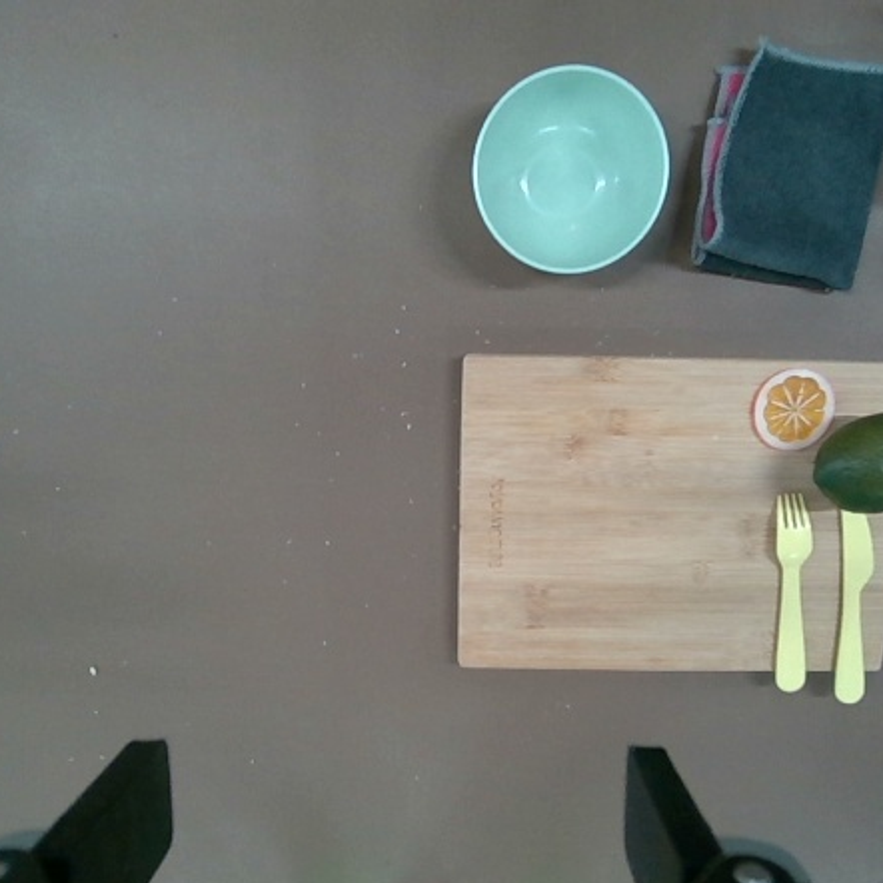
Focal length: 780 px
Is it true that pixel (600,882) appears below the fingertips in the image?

Yes.

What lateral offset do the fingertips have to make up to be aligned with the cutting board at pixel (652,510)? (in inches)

6.2 inches to the right, roughly.

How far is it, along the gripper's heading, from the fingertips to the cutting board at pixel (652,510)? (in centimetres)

Roughly 39.8 centimetres.

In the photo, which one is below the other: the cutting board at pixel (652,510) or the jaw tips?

In the photo, the jaw tips are below the cutting board at pixel (652,510).

